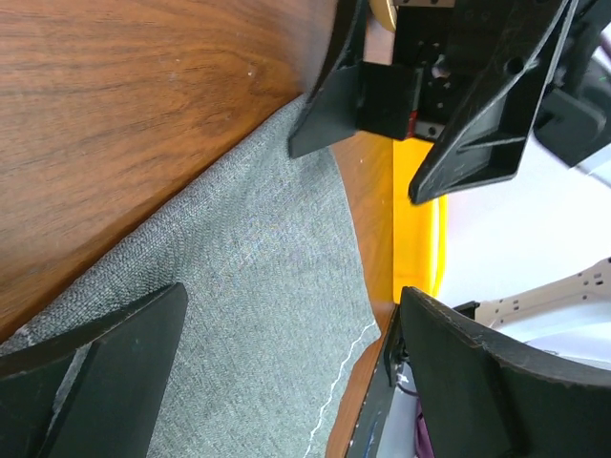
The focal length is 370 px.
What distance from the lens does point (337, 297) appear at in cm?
31.8

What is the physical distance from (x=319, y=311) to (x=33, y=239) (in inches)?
8.32

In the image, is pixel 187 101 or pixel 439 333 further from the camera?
pixel 187 101

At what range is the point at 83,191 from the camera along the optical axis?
4.63 inches

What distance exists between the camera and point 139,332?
0.108 metres

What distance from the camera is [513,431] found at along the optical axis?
67mm

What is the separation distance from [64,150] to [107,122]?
1.9cm

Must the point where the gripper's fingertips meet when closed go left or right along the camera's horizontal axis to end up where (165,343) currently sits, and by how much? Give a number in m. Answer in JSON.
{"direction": "left", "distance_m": 0.042}

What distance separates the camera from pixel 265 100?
0.713ft

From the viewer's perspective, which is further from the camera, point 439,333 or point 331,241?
point 331,241

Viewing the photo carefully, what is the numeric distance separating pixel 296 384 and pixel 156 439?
0.424 feet

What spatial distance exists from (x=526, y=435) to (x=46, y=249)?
4.99 inches

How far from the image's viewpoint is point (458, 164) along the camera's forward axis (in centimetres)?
19.4

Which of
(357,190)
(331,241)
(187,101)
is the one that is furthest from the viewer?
(357,190)

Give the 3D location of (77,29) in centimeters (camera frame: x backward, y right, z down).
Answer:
(-11.4, -7.2, -6.3)

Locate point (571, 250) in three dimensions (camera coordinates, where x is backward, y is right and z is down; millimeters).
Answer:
(-749, 529, 37)

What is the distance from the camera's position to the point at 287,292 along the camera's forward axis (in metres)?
0.242

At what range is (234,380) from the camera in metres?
0.192

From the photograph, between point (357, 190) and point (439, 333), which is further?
point (357, 190)

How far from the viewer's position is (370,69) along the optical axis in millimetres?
260

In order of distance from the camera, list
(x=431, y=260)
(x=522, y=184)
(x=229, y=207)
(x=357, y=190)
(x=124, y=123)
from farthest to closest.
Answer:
(x=522, y=184) > (x=431, y=260) > (x=357, y=190) > (x=229, y=207) > (x=124, y=123)

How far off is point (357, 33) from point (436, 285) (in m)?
0.537

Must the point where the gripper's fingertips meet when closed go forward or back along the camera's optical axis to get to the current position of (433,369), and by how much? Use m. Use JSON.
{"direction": "back", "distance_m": 0.040}

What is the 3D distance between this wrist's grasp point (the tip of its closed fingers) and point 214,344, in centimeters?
5.6

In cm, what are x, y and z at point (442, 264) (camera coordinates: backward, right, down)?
(-76.5, 26.9, 6.7)

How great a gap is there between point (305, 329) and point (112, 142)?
186 millimetres

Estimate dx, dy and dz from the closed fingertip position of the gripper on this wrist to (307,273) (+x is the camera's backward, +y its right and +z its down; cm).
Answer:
(-11.9, 0.5, 0.5)
